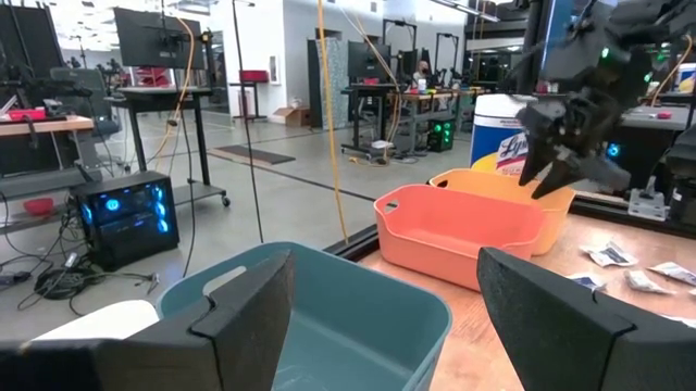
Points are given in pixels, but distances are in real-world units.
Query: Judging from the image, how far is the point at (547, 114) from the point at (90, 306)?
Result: about 6.1 feet
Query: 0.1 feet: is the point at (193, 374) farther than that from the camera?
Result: yep
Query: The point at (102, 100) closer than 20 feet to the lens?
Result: yep
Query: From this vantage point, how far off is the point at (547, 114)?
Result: about 1.4 feet
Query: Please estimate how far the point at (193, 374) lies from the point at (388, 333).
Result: about 0.9 feet
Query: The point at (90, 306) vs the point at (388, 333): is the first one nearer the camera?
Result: nope
